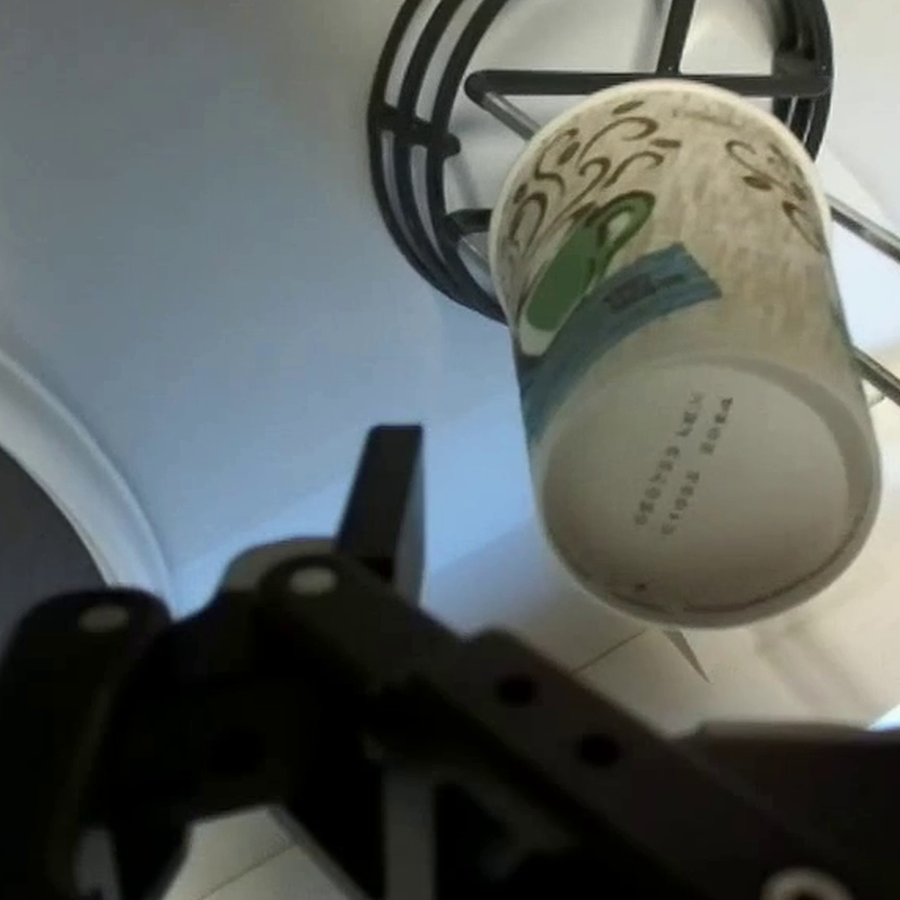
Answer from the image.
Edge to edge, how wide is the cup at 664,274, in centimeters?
6
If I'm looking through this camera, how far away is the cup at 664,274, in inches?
8
